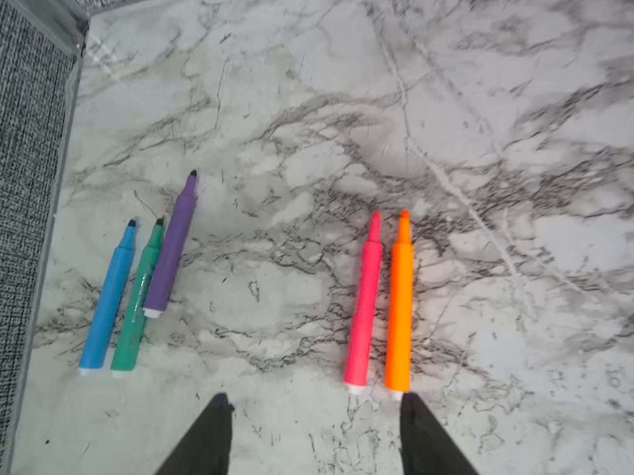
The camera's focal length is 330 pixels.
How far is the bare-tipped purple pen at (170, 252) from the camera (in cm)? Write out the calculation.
Actual size ≈ 12.3 cm
Edge pixels: (151, 317), (195, 171)
Apparent size = √((195 − 151)² + (317 − 171)²) = 152 px
Distance = focal length × actual size / apparent size = 330 × 12.3 / 152 = 26.7 cm
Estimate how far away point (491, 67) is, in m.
0.278
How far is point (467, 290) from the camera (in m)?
0.232
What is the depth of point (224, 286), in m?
0.269
